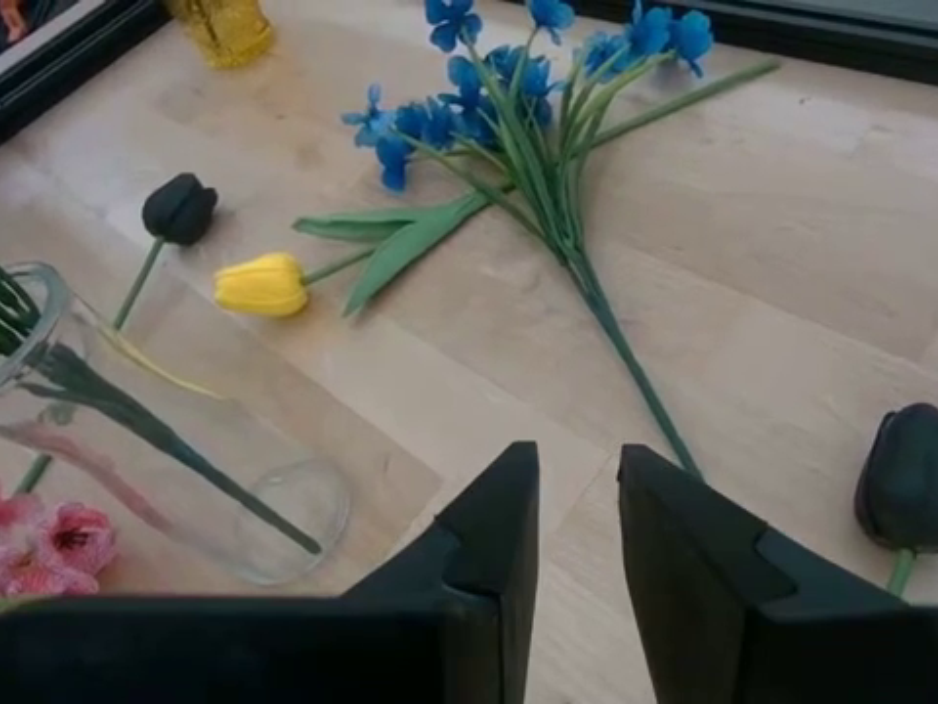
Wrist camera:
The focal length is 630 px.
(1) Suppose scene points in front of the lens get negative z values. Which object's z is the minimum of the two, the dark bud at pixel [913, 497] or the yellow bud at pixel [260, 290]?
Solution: the yellow bud
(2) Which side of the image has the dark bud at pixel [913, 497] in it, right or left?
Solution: right
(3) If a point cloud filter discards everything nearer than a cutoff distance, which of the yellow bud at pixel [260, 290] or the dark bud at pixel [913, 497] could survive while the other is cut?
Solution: the yellow bud
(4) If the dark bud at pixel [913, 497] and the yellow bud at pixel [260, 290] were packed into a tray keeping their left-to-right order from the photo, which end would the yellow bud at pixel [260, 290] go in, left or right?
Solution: left
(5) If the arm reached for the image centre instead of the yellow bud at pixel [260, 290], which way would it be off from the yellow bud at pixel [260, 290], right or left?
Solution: right
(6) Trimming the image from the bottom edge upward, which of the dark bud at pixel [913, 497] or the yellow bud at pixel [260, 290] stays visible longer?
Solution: the yellow bud
